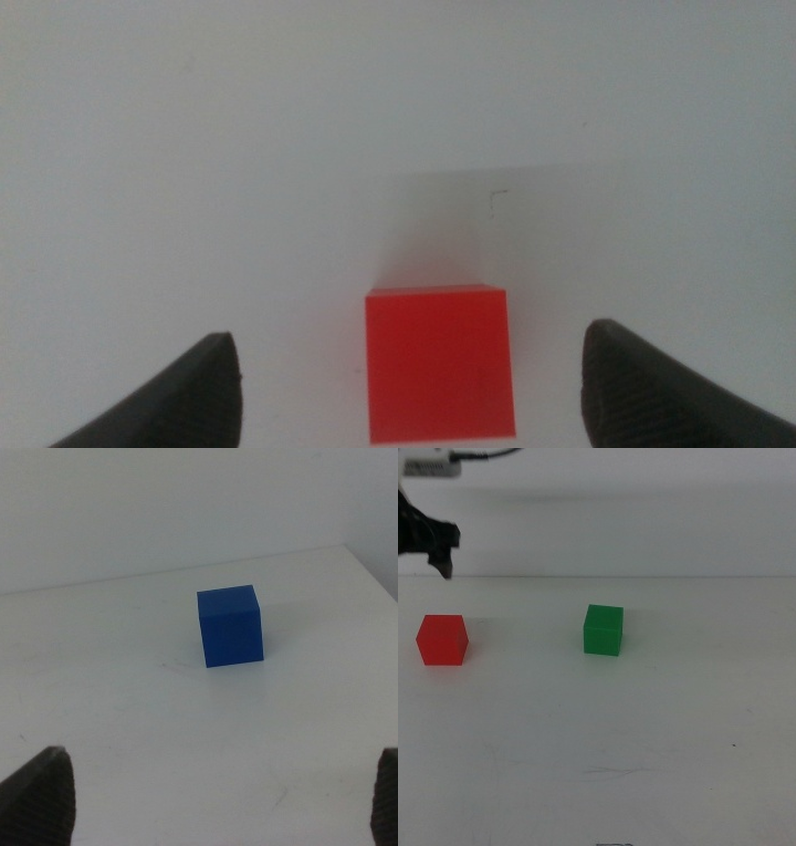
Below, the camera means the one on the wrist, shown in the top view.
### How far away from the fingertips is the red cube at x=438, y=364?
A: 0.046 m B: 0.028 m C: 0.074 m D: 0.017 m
C

